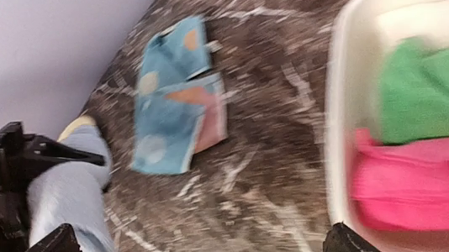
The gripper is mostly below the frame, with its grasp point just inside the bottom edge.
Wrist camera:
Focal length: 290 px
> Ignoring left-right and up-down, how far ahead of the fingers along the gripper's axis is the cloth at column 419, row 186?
That'd be 0.063 m.
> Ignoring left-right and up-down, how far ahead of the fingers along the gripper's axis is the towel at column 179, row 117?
That'd be 0.308 m.
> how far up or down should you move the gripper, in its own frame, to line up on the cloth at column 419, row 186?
Move the gripper 0.046 m down.
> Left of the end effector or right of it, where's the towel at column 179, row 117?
Left, no doubt.
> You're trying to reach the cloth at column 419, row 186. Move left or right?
I'd say right.
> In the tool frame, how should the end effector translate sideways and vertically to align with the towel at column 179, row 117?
It's 0.032 m left and 0.119 m down.
